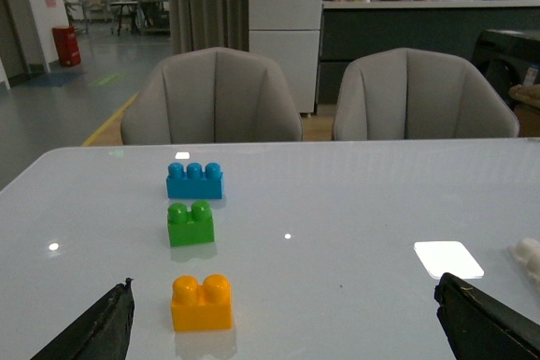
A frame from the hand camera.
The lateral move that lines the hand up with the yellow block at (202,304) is 4.8 centimeters to the left.
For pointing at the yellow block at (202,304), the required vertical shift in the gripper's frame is down.
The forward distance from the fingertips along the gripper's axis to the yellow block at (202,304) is 19.8 centimeters.
